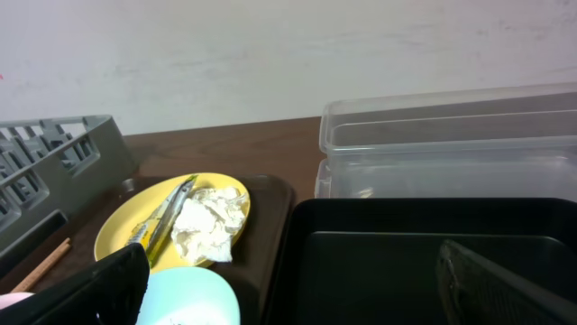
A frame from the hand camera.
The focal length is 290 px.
Q1. How much more must the gripper move forward for its fingers to be level with the yellow plate near column 132, row 212, in centimeters?
A1. ~25.6 cm

Q2. How far laterally do the gripper fingers have to travel to be aligned with the yellow plate near column 132, row 212, in centimeters?
A2. 20.9 cm left

